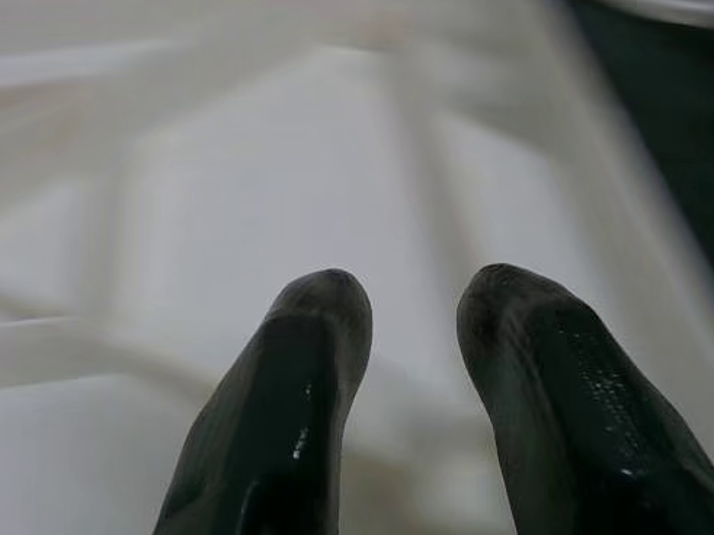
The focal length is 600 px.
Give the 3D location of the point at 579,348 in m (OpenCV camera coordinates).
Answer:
(0.025, 0.009, 0.067)

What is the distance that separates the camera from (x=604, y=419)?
6.0cm

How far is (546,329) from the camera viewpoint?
0.233 ft

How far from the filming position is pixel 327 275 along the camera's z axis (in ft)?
0.313

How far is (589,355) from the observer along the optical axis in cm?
6.6

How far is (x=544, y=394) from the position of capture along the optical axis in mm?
66

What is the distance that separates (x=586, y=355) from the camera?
66 mm

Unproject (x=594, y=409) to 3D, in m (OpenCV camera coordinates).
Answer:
(0.025, 0.015, 0.061)

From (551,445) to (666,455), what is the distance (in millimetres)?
11

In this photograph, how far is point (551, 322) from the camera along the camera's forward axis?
0.234 feet

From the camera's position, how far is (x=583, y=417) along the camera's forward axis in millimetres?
61

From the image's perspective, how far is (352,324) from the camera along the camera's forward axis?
0.301 ft

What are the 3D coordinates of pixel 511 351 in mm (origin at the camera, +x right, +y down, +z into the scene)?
(20, 11, 77)
